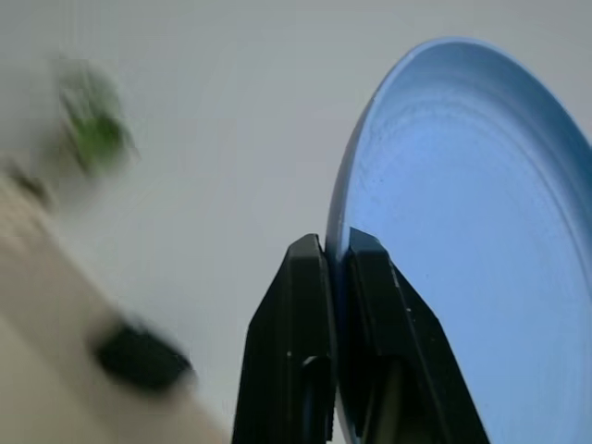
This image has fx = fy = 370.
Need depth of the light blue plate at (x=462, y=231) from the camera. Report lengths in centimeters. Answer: Approximately 14.6 cm.
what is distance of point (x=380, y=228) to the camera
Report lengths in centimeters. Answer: About 12.5 cm.
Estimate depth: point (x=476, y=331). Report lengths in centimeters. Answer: Approximately 13.8 cm.
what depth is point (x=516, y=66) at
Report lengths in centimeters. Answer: That's 16.0 cm.
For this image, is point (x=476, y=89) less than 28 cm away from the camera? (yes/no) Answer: Yes
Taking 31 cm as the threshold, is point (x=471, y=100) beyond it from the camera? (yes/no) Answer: No
